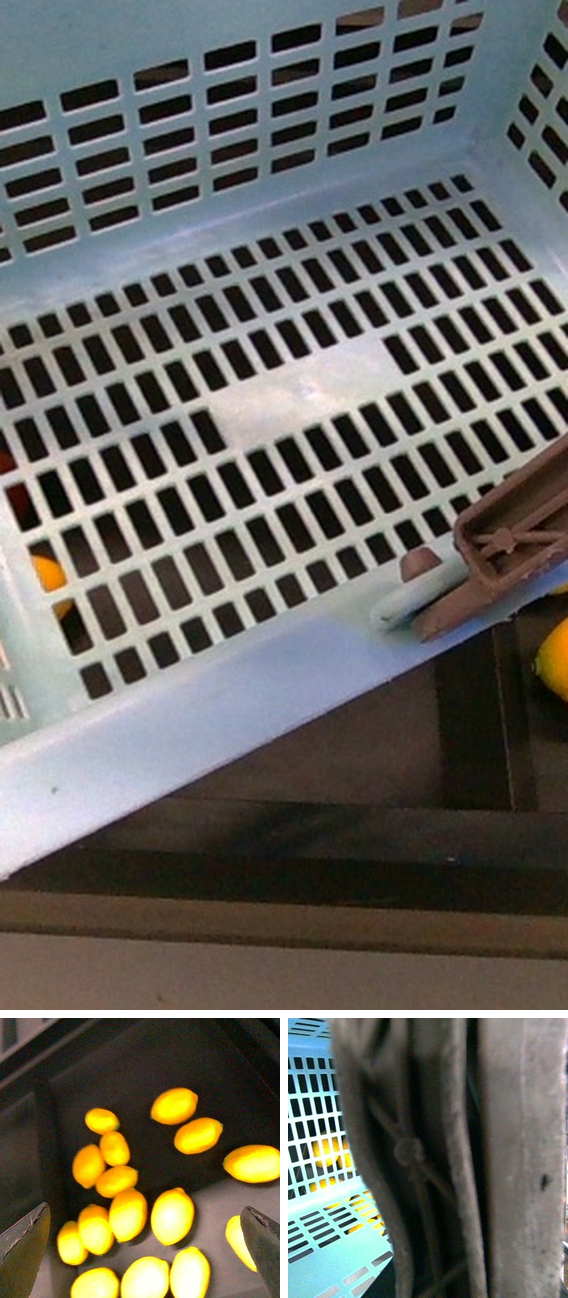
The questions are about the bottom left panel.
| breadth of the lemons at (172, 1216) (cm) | 7.9 |
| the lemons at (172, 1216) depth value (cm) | 35.7 |
